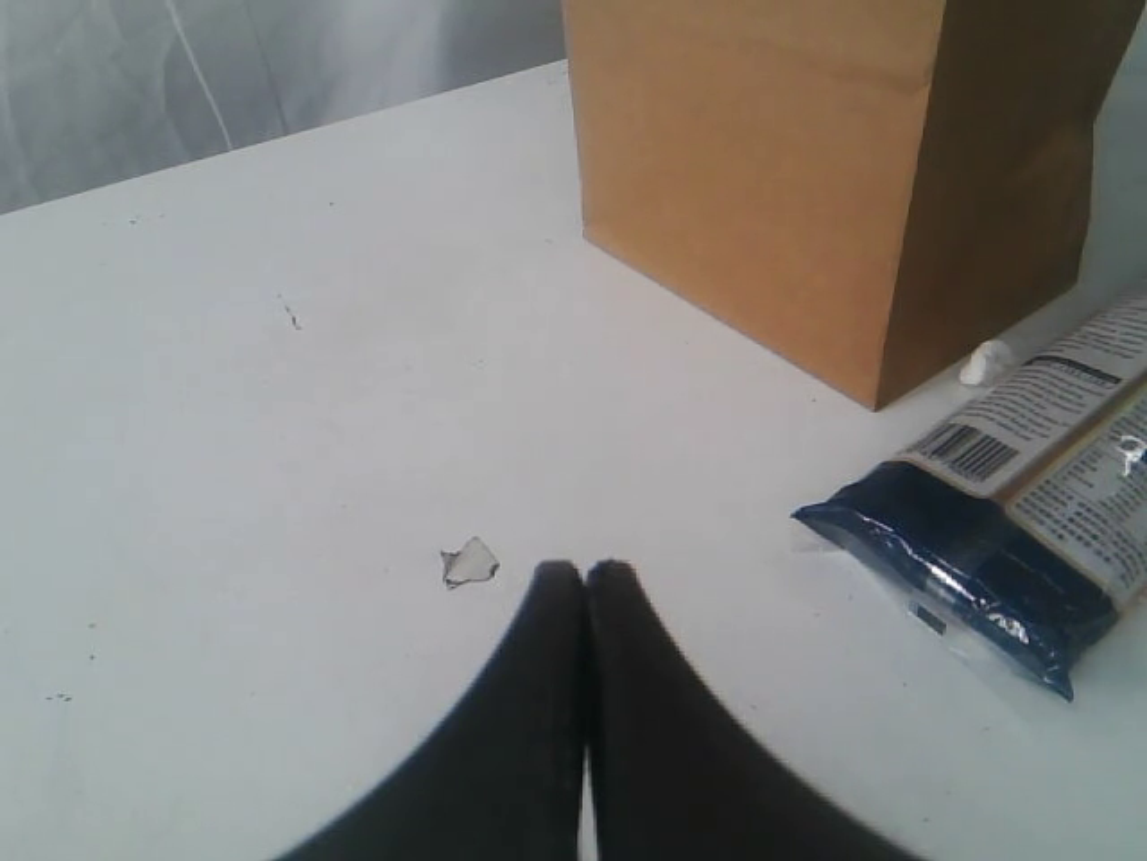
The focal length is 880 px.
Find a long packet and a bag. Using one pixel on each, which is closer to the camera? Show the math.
Long packet: pixel (1009, 519), depth: about 27.5 cm
Bag: pixel (853, 178), depth: about 31.0 cm
Comparison: 27.5 < 31.0
Closer to the camera: long packet
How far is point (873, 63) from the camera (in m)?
0.281
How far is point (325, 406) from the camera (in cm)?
41.2
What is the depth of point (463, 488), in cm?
35.5
